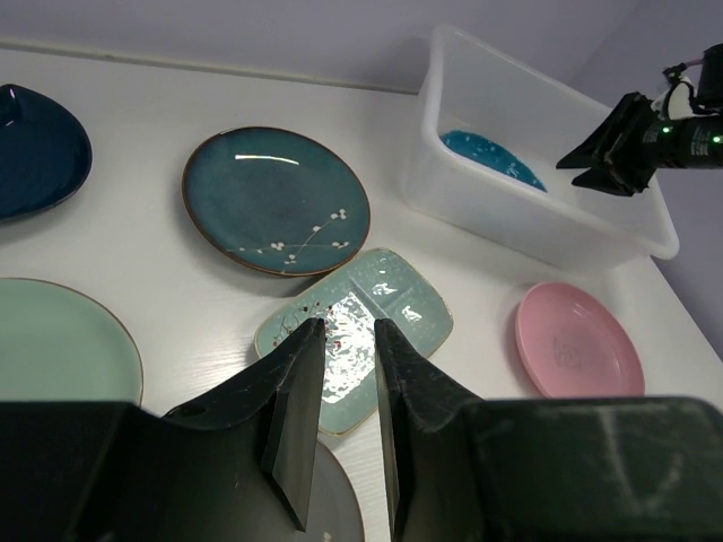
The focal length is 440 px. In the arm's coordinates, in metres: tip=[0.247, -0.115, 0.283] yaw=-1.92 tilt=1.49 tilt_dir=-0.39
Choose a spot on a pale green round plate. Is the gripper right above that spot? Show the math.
Pale green round plate: pixel (66, 350)
Spot straight below the gripper: (237, 470)
Offset right in the picture ≈ -0.149 m
Offset up in the picture ≈ 0.079 m
Picture right, in the arm's axes = (cos(yaw), sin(yaw)) = (cos(-1.92), sin(-1.92)) = (-0.342, -0.940)
Picture up, in the arm's axes = (-sin(yaw), cos(yaw)) = (0.940, -0.342)
Move = offset right × picture right + offset up × picture up = -0.149 × (-0.342, -0.940) + 0.079 × (0.940, -0.342) = (0.125, 0.113) m
New position = tip + move = (0.247, -0.115) + (0.125, 0.113) = (0.372, -0.002) m
Length of the move = √(0.125² + 0.113²) = 0.169 m
Lined up (within 0.02 m)? 0.169 ≥ 0.02, so no
